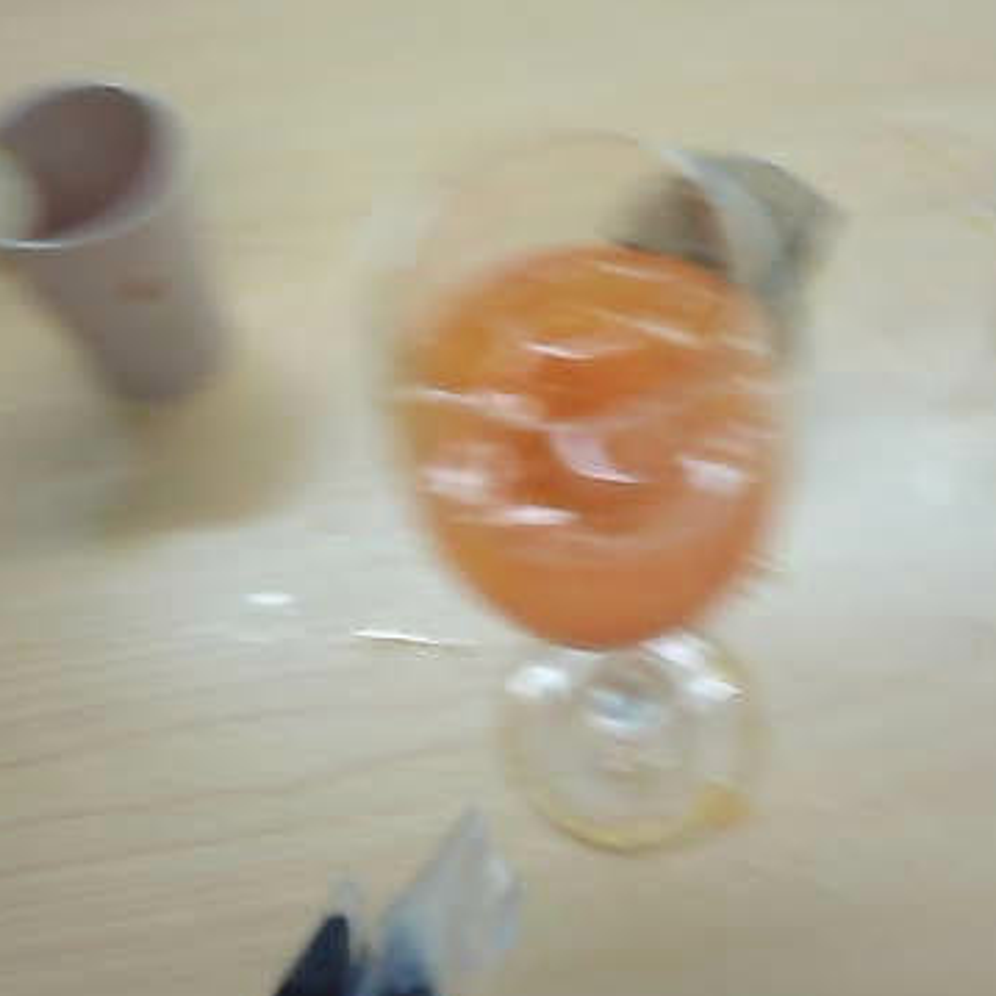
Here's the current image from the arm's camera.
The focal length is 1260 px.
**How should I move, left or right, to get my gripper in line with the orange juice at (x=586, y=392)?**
Right, I think.

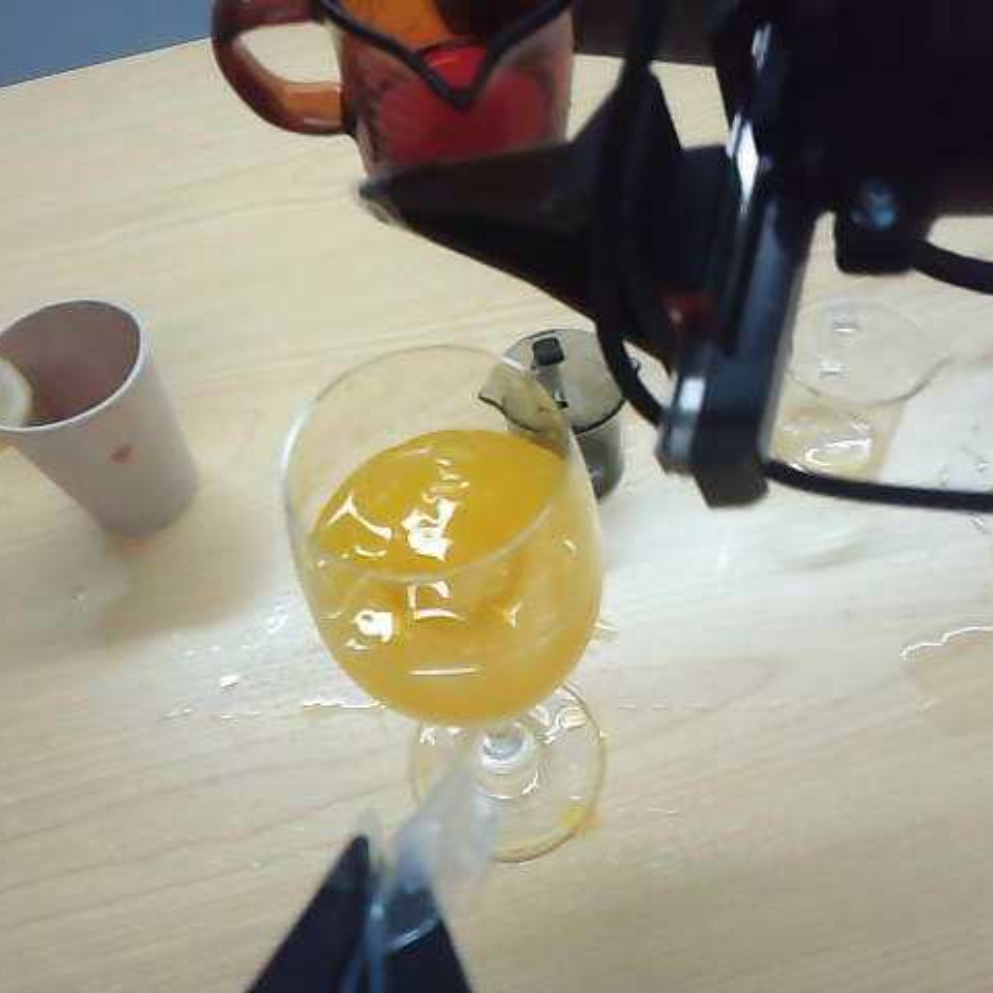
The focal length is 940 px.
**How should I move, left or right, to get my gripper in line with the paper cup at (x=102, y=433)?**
Left, I think.

